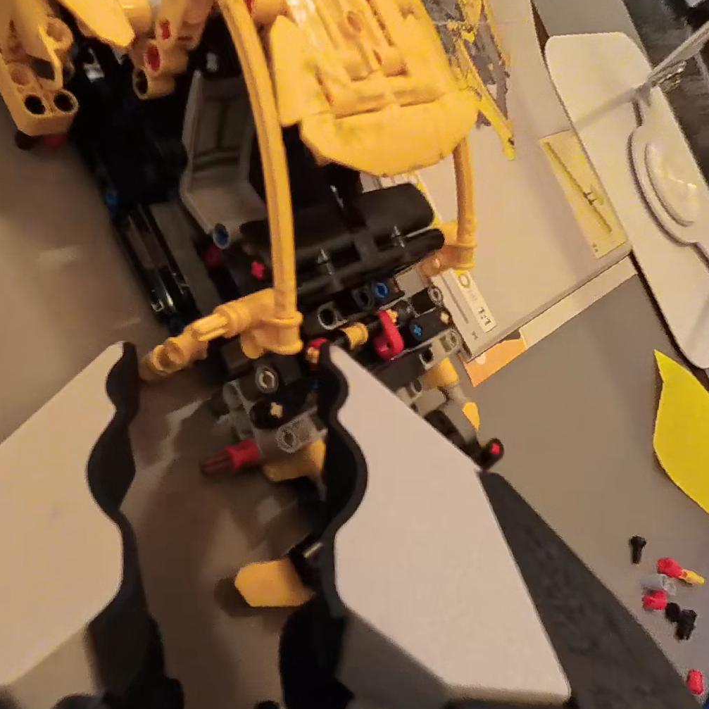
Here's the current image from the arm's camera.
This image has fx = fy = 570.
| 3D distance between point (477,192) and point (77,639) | 273 millimeters. |
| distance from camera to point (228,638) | 142 millimeters. |
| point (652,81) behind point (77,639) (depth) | 399 millimeters. |
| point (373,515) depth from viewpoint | 85 millimeters. |
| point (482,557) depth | 80 millimeters. |
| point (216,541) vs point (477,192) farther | Point (477,192). |
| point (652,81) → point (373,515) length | 463 millimeters. |
